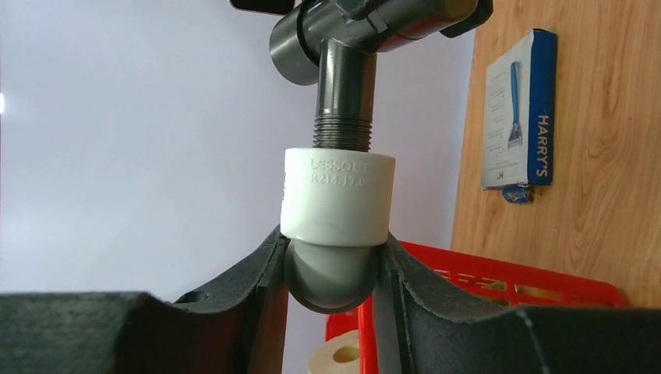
The spot at (95, 212) or the spot at (586, 185): which one is farther away from the camera?

spot at (95, 212)

1.6 m — is the spot at (257, 131) closer than that to the camera? Reply YES or NO.

YES

Could you estimate how far the spot at (235, 121) is from the camera? Give it in meters. Just the number.

0.679

Quick one: depth of the spot at (97, 60)? Give it in meters. Just the number.

0.653

